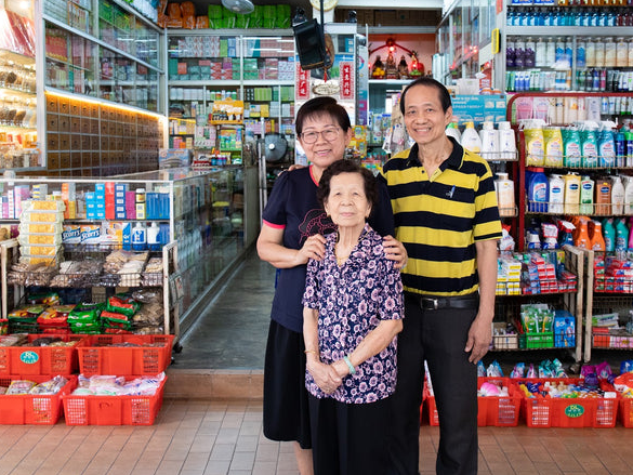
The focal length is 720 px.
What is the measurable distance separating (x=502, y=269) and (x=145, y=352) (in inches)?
89.5

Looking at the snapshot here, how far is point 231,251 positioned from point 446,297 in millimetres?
5743

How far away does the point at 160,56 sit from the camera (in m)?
13.2

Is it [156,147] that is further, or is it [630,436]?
[156,147]

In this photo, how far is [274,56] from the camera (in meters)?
13.2

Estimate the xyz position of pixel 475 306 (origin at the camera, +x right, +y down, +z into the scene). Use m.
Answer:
(0.66, 0.28, 2.96)

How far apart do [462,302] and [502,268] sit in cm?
167

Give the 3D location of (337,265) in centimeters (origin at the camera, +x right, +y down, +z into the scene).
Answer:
(7, 10, 250)

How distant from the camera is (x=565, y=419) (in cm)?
405

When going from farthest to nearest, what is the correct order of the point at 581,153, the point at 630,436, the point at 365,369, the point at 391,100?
the point at 391,100 → the point at 581,153 → the point at 630,436 → the point at 365,369

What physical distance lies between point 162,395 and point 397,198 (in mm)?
2325

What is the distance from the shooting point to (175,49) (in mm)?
13403

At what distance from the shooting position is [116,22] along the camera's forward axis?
1057cm

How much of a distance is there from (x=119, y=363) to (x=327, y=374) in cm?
239

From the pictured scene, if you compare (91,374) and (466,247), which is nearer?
(466,247)

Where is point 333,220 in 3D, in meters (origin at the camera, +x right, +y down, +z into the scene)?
(0.06, -0.06, 2.48)

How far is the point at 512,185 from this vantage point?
184 inches

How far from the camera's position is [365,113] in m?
11.2

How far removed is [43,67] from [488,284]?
21.2 feet

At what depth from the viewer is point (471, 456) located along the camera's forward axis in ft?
9.82

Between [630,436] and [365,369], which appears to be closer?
[365,369]

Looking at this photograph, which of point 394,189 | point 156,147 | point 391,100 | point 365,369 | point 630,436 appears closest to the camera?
point 365,369

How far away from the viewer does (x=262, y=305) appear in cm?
675
